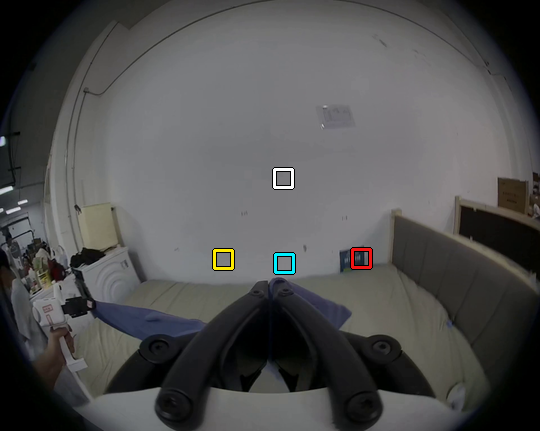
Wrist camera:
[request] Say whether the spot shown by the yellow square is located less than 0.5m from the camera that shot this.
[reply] no
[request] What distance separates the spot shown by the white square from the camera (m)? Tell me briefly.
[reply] Looks like 0.912m.
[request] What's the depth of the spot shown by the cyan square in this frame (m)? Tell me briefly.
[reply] 1.002m or so.
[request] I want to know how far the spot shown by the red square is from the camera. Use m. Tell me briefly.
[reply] Roughly 0.932m.
